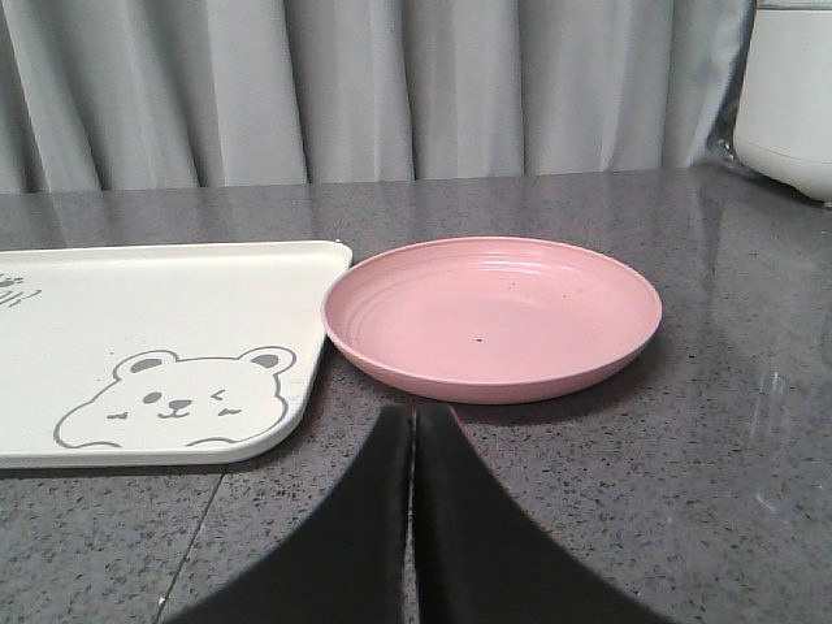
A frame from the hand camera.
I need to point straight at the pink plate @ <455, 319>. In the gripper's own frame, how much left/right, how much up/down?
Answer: Right 29 mm, down 90 mm.
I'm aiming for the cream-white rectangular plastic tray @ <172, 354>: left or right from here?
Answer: Left.
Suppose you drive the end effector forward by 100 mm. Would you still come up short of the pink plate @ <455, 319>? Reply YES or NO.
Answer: YES.
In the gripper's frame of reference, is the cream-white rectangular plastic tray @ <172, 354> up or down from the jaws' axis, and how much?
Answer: Down 102 mm.
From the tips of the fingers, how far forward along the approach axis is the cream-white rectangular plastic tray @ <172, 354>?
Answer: 248 mm.
